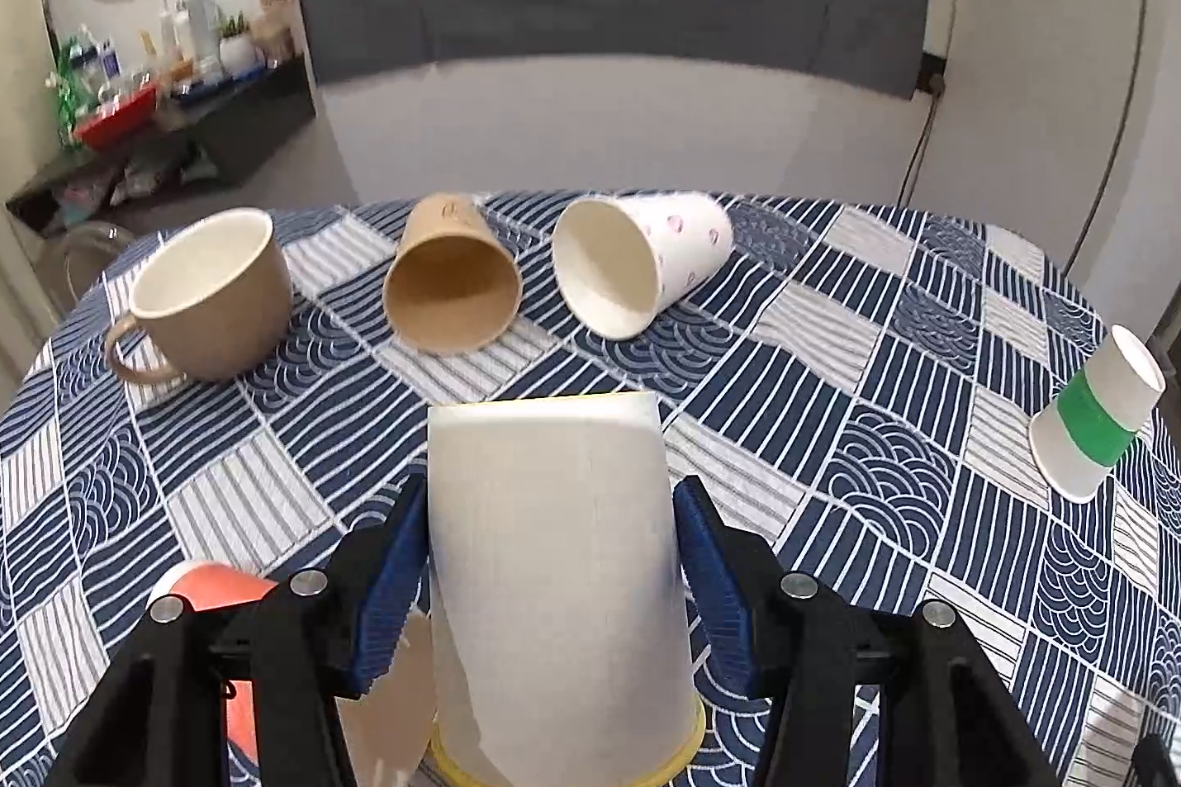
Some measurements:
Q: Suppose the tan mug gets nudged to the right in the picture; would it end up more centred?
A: yes
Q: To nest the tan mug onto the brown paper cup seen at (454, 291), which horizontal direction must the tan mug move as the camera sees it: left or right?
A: right
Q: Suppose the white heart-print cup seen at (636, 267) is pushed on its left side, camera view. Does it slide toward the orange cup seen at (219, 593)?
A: no
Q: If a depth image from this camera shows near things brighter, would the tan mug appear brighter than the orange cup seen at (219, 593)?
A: no
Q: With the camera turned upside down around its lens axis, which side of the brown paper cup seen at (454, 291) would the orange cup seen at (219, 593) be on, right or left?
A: right
